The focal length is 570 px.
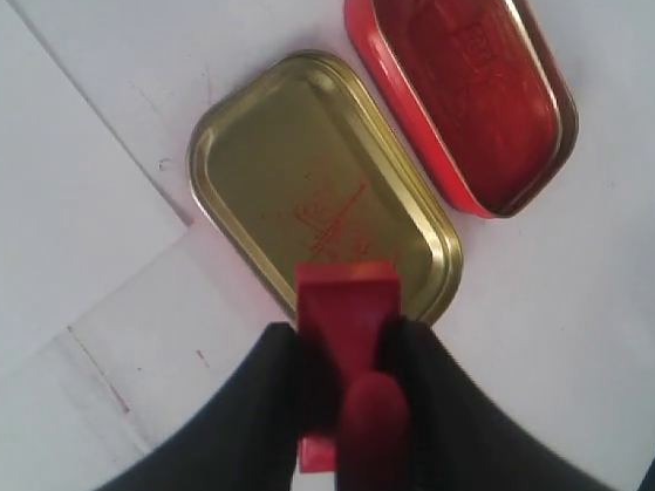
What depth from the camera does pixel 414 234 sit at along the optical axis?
0.268 m

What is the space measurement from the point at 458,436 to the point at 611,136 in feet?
1.038

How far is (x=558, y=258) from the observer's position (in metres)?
0.317

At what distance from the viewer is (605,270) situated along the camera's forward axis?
33.9 cm

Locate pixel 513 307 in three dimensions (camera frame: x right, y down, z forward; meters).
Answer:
(0.097, 0.032, 0.300)

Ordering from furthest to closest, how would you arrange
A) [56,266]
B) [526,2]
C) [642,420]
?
1. [642,420]
2. [526,2]
3. [56,266]

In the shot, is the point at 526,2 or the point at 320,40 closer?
the point at 320,40

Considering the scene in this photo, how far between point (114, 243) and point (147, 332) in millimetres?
35

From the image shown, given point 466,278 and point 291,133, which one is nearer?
point 291,133

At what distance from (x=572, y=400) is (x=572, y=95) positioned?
0.545 ft

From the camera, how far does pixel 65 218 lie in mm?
198

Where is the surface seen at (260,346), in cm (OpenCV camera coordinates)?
(-1.2, 1.8, 10.5)

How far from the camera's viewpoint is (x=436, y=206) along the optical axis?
266 mm

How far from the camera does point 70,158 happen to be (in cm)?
19.8

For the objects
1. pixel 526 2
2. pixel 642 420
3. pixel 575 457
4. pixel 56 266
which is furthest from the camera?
pixel 642 420

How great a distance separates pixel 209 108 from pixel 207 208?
3.7 centimetres

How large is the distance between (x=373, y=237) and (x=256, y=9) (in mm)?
108

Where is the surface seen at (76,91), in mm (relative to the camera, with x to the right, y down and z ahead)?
(-85, -52, 197)

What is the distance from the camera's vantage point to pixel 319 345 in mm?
111

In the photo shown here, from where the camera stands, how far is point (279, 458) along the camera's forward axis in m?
0.095

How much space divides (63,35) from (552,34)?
0.805 ft

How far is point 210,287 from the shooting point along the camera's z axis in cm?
22.4

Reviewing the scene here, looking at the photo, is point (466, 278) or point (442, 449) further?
point (466, 278)
